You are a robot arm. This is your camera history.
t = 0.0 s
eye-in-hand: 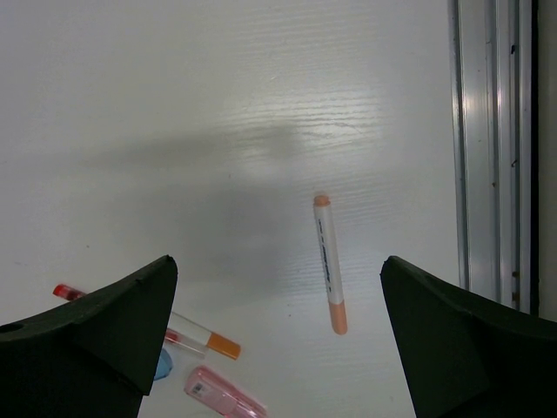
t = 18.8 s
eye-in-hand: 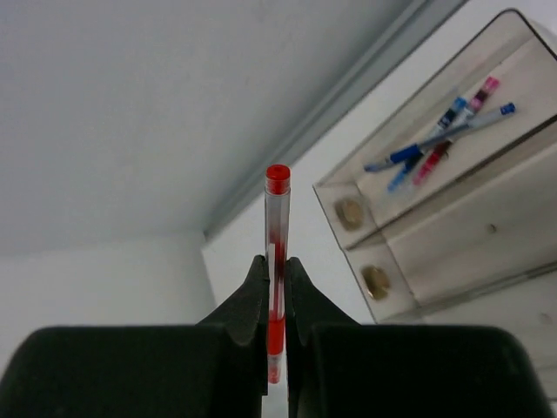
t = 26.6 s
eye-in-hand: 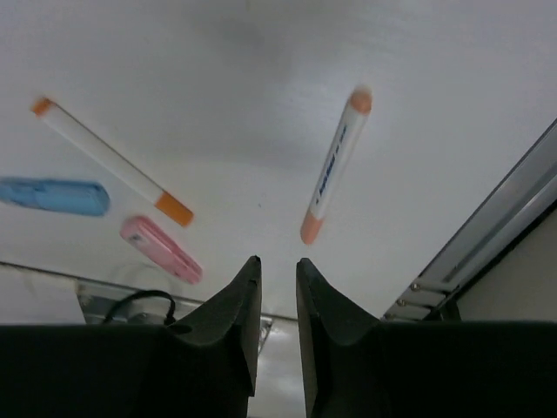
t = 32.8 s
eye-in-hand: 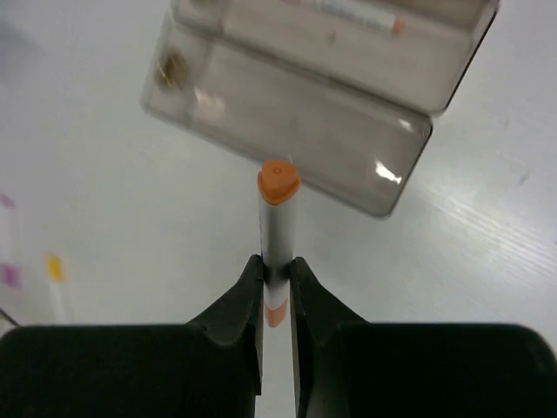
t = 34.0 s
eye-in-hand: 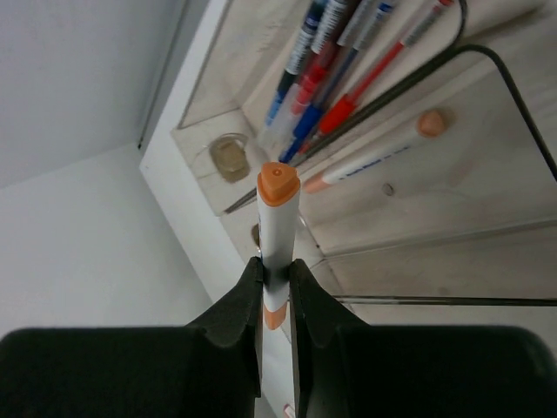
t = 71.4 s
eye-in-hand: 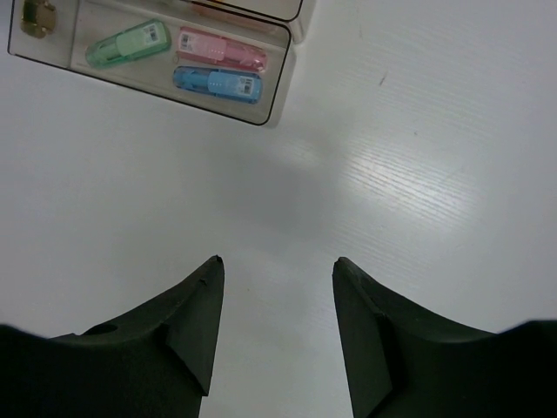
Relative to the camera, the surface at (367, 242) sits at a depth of 13.4 inches.
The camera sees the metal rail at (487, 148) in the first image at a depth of 11.2 inches.
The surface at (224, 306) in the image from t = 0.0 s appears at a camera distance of 11.8 inches.
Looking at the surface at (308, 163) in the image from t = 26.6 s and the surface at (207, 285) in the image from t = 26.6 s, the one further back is the surface at (207, 285) in the image from t = 26.6 s.
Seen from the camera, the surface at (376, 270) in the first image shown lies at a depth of 11.6 inches.
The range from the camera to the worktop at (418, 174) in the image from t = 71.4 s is 12.7 inches.
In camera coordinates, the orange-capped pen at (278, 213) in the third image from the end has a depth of 4.3 inches.
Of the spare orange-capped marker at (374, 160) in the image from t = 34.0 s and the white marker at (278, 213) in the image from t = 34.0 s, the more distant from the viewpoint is the spare orange-capped marker.
